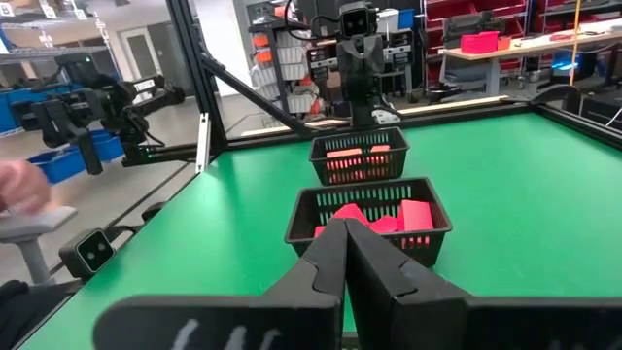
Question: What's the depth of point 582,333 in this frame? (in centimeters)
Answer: Somewhere near 3.5 centimeters.

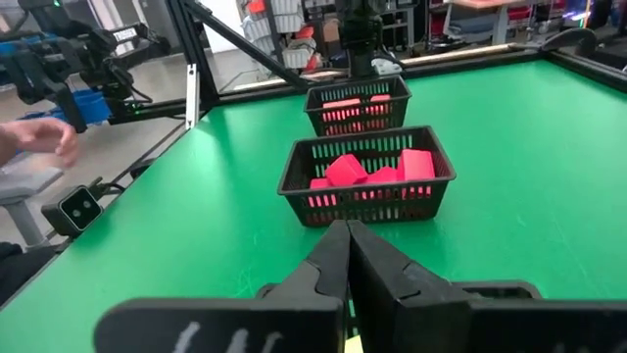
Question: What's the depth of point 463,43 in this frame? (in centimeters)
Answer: Somewhere near 307.4 centimeters.

